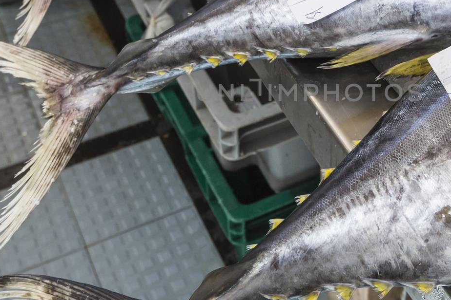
Please report the distance between the lens and the gray plastic crate near [221, 85]. No need to be exact. Spell it out. -> Six feet.
please estimate depth for the green plastic crate near [215, 178]
No need to be exact. Spell it out. -> Six feet.
